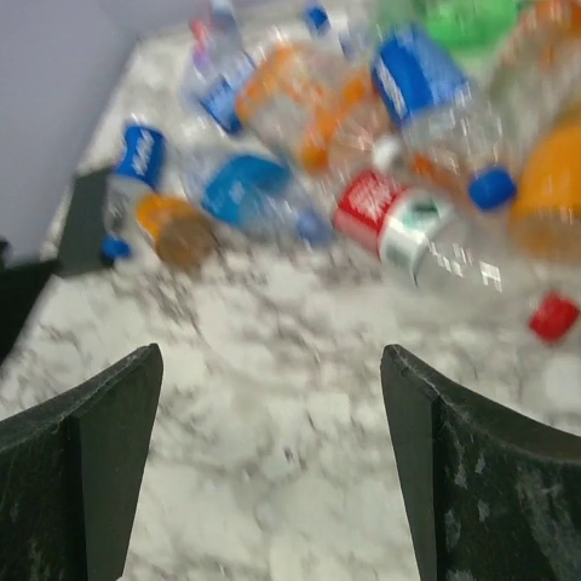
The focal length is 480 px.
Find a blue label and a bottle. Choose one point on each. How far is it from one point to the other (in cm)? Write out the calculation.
Blue label: at (418, 78), depth ≈ 36.9 cm
Bottle: at (573, 174), depth ≈ 30.6 cm
Difference in the image plane ≈ 12.4 cm
Depth difference = 36.9 − 30.6 = 6.3 cm
Straight-line distance = √(difference in the image plane² + depth difference²) = √(12.4² + 6.3²) = 13.9 cm
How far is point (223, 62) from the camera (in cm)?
62.1
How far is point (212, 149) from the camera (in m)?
0.57
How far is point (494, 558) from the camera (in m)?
0.07
